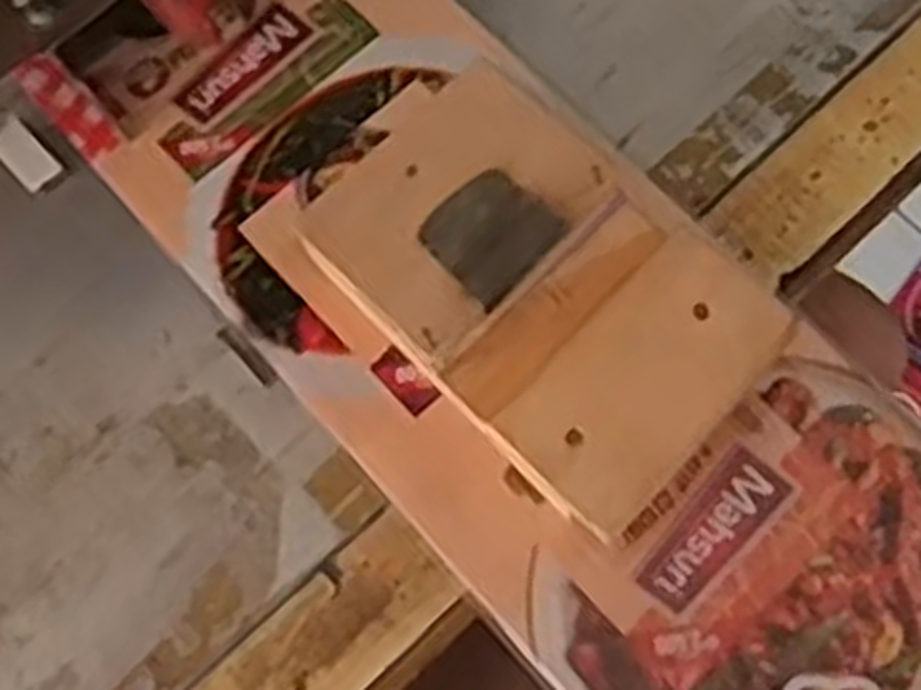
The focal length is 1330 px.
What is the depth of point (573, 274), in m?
0.366
